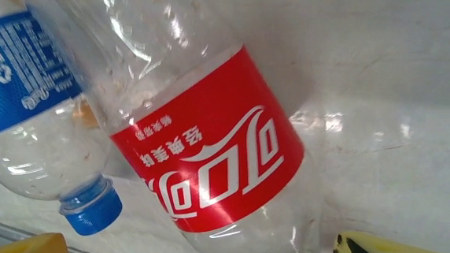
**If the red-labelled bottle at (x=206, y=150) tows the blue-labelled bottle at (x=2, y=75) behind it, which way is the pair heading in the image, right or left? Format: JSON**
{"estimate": "right"}

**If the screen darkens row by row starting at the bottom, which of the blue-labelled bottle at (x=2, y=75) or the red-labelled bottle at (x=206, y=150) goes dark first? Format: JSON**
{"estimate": "the red-labelled bottle"}

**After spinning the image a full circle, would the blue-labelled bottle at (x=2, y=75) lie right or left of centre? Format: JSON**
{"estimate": "left"}

